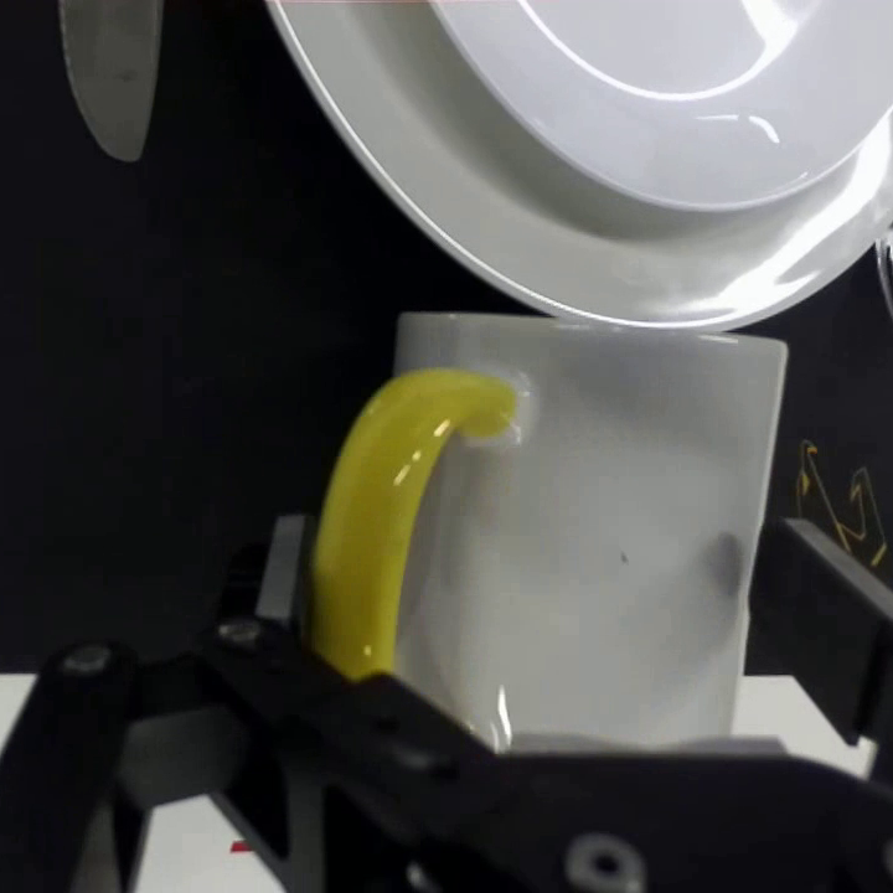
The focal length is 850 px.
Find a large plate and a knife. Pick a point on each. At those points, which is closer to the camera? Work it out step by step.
Large plate: at (598, 256), depth ~ 20.9 cm
Knife: at (129, 53), depth ~ 18.0 cm
Depths: 18.0 < 20.9
Closer to the camera: knife
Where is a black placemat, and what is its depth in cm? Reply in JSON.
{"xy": [58, 357], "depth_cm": 18.4}
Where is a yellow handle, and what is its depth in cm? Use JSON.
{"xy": [433, 401], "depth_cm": 15.4}
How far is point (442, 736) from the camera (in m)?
0.089
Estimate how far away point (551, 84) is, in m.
0.192
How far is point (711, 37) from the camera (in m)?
0.222
